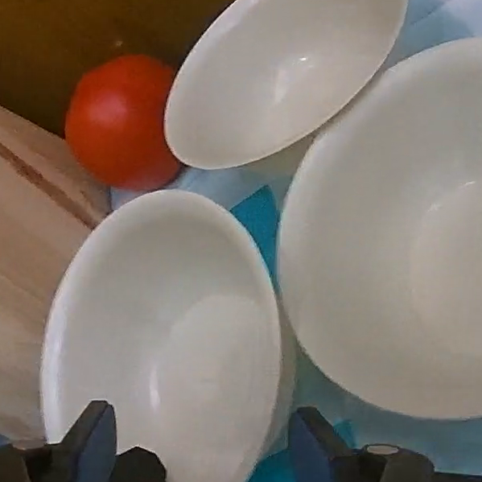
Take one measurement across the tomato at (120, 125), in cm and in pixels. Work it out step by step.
Actual size ≈ 6.8 cm
Endpoints: (117, 56), (124, 190)
Size in pixels = √((124 − 117)² + (190 − 56)²) = 134 px
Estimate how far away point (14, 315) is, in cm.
23.6
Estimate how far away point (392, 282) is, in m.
0.190
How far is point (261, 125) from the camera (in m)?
0.262
